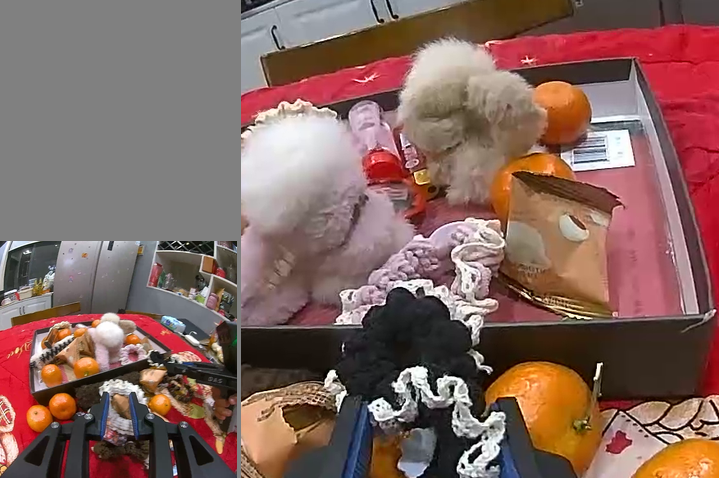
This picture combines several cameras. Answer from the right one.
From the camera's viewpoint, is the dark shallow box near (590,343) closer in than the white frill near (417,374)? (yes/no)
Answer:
No
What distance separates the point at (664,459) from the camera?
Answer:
113 mm
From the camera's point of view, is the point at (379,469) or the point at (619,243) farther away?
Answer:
The point at (619,243)
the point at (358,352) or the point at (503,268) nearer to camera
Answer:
The point at (358,352)
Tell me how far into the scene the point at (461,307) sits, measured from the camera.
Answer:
173 mm
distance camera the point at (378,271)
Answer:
209 mm
